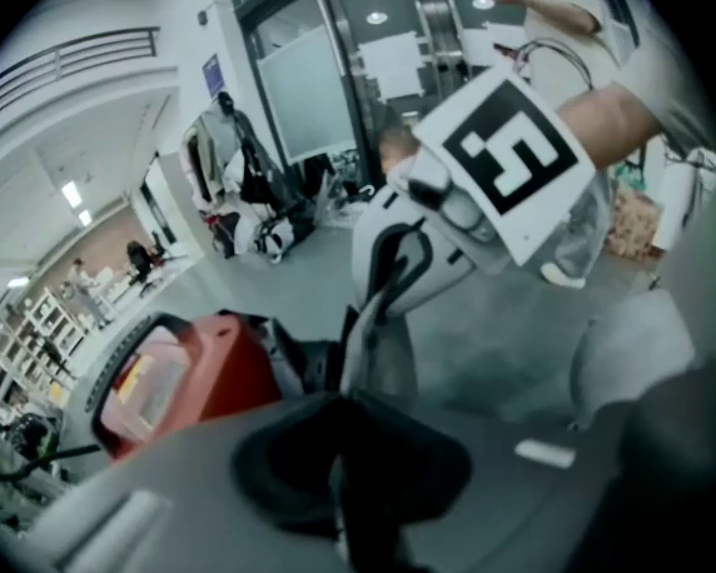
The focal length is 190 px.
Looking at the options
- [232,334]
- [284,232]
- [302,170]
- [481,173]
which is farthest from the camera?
[302,170]

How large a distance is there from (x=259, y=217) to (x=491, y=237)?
1773 millimetres

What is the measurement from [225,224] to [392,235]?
2.049 m

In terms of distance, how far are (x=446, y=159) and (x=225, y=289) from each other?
61.75 inches

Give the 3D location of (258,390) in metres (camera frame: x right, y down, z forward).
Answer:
(-0.075, 0.080, 0.120)

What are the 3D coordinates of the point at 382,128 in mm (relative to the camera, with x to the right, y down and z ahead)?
(212, -1276, 1275)

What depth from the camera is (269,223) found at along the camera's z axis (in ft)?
4.454

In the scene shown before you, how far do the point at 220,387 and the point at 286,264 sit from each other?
4.082 feet

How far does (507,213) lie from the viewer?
8.2cm

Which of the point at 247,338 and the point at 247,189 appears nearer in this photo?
the point at 247,338

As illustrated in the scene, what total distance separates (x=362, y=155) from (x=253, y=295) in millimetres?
1368

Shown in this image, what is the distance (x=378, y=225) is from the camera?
143mm

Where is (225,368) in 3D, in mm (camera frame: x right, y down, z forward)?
(-90, 56, 104)

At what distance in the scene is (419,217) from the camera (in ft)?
0.423

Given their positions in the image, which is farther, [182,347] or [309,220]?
[309,220]

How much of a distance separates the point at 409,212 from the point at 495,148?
0.224ft

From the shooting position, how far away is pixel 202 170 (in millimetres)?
1314

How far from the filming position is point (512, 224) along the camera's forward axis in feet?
0.273

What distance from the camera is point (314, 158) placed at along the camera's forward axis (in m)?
1.796

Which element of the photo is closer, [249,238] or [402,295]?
[402,295]

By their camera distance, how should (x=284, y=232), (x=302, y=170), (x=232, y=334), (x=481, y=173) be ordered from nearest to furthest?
(x=481, y=173)
(x=232, y=334)
(x=284, y=232)
(x=302, y=170)

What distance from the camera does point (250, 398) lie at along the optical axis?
111mm

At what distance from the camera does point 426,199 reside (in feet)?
0.380
